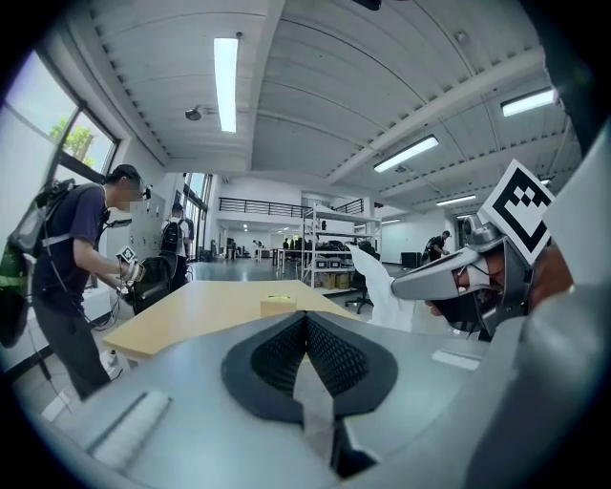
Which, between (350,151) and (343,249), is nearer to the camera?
(350,151)

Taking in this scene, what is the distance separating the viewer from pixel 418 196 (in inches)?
152.60

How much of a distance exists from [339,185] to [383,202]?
1.732 m

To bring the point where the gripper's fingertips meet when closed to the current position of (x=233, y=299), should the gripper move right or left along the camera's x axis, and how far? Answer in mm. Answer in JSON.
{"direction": "left", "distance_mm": 444}

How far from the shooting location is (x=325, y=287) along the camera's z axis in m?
3.001

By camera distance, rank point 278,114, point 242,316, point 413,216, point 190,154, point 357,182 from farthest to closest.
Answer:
point 413,216, point 357,182, point 190,154, point 278,114, point 242,316

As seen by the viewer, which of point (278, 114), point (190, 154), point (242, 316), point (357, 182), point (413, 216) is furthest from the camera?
point (413, 216)

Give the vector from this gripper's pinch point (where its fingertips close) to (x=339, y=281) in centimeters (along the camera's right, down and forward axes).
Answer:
(68.3, 74.3, 280.7)

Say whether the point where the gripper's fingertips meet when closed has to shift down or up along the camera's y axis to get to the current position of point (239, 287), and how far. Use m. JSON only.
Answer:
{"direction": "down", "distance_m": 0.286}

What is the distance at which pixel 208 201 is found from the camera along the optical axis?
456.8cm

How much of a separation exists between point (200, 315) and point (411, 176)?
14.022 feet

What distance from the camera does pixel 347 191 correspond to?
3636 millimetres

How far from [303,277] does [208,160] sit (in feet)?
10.190

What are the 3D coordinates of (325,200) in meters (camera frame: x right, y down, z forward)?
(0.763, -1.766, 5.709)

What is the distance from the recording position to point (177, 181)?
260.0 centimetres

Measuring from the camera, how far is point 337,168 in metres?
2.897

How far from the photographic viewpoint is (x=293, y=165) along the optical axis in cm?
282.7

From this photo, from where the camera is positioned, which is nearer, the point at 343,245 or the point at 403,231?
the point at 343,245

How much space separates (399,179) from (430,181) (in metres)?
0.753

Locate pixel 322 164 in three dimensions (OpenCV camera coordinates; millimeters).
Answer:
(332, -1648, 2788)

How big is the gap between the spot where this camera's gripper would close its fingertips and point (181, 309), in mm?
766

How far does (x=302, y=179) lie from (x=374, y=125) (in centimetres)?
188.9

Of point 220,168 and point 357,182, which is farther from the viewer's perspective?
point 357,182

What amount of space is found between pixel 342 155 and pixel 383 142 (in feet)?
2.686

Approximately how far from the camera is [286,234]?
5.880 metres

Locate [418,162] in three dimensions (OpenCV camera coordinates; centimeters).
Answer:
(224.7, -161.4, 223.0)

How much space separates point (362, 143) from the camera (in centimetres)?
196.2
